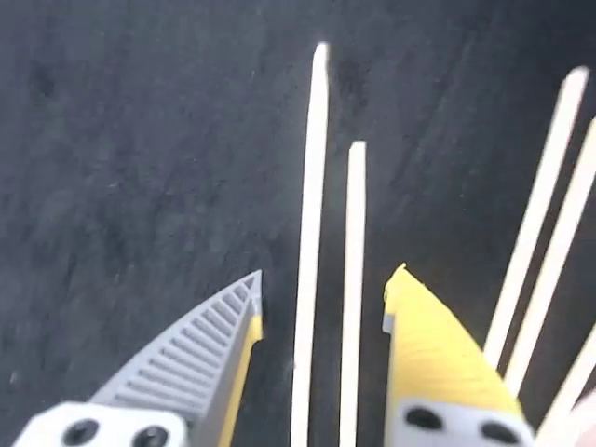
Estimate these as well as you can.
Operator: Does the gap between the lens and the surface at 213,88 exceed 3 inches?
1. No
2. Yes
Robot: 2. Yes
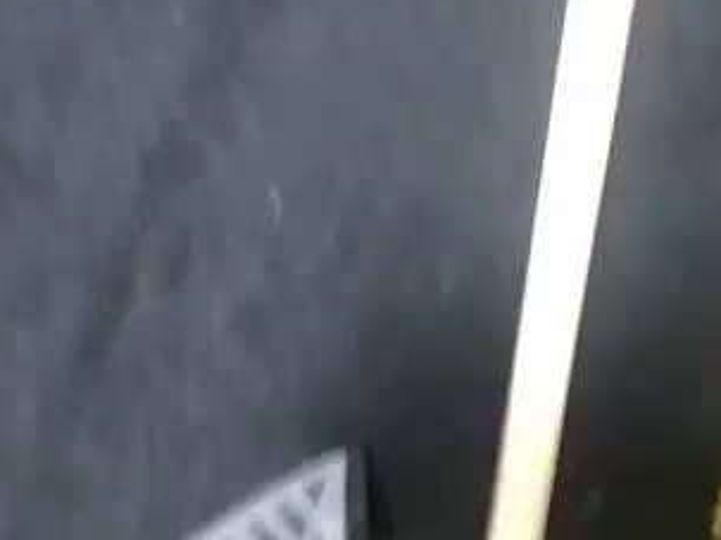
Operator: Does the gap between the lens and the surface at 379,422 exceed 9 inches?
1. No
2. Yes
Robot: 1. No
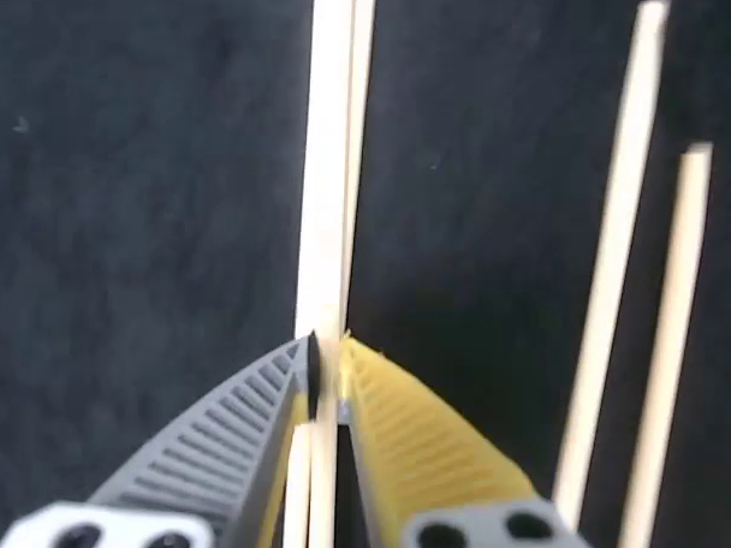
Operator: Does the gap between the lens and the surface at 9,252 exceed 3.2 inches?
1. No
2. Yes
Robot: 2. Yes
